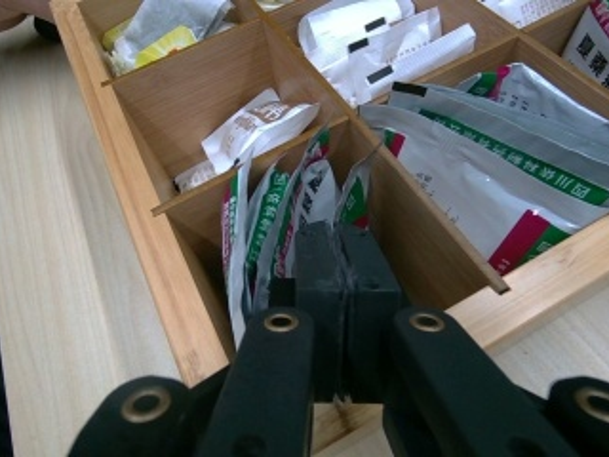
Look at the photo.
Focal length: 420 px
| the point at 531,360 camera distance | 16 cm |
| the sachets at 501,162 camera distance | 12 cm |
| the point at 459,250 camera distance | 11 cm |
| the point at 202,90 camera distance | 18 cm |
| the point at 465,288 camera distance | 12 cm |
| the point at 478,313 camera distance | 10 cm |
